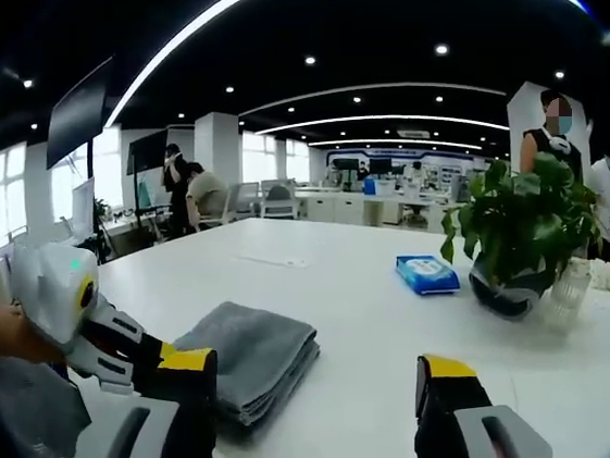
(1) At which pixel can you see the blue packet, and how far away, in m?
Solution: (428, 273), 0.45 meters
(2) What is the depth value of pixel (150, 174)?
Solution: 3.22 meters
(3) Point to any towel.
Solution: (254, 350)
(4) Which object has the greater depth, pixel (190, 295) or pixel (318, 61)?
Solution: pixel (318, 61)
